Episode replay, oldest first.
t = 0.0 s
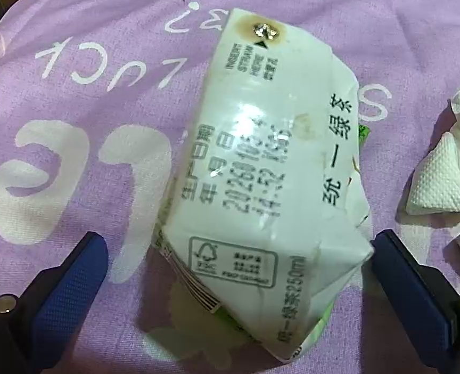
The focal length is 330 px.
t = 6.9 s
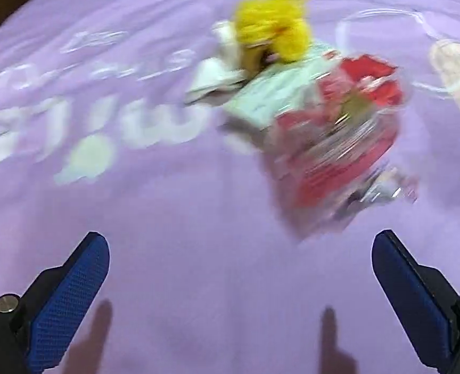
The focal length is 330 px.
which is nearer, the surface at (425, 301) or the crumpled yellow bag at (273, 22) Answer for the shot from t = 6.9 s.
surface at (425, 301)

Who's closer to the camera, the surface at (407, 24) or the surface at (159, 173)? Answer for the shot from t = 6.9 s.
surface at (159, 173)

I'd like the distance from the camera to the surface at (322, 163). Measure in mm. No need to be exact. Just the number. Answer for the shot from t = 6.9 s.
154

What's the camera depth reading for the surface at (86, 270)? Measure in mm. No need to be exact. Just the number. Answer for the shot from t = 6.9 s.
96

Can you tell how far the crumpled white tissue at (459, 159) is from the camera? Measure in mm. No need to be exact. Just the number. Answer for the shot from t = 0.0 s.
106

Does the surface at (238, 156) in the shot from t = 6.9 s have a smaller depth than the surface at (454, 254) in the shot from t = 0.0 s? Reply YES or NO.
NO

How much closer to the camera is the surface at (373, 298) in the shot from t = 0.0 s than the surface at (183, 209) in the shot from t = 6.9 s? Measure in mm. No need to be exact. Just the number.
75

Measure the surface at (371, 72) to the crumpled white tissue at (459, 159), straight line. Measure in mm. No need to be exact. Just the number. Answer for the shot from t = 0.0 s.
69

